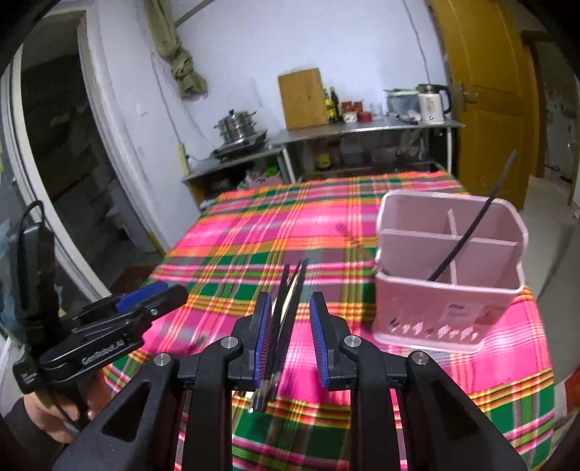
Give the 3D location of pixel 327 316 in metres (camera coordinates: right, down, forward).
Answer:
(0.018, 0.033, 0.096)

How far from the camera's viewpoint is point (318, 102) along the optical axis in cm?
130.1

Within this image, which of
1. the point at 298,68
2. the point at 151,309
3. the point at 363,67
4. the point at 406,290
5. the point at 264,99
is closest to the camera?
the point at 151,309

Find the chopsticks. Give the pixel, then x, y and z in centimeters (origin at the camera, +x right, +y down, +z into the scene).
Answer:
(290, 294), at (0.4, 7.4, 32.4)

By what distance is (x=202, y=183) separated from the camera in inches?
60.13

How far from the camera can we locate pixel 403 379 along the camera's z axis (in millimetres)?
61

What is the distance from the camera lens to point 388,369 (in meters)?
0.066

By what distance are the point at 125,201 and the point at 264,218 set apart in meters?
1.696

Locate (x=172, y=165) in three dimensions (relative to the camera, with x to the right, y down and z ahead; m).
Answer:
(-0.768, -0.522, 1.283)

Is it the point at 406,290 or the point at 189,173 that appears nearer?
the point at 406,290

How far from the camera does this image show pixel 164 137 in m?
1.183

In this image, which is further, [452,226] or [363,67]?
[363,67]

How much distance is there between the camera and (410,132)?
1210mm

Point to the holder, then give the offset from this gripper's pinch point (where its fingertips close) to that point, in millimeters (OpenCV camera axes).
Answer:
(450, 286), offset (125, -3, 9)

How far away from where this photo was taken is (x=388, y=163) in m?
1.354

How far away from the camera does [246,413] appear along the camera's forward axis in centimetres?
19.5

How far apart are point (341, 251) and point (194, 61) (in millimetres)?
1897

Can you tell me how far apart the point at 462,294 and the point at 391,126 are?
3.844 ft

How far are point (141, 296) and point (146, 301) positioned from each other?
4.9 cm
